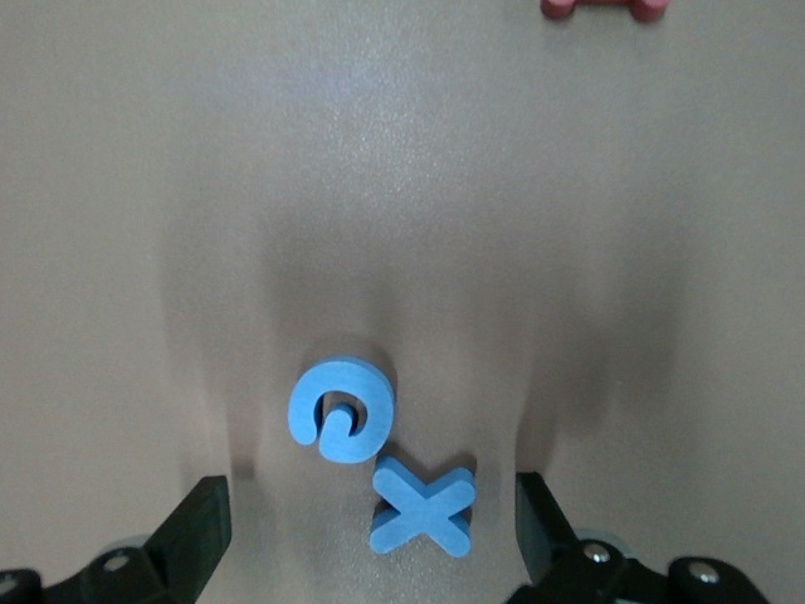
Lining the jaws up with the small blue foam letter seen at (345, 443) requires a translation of 0.7 centimeters to the left and 1.9 centimeters up.
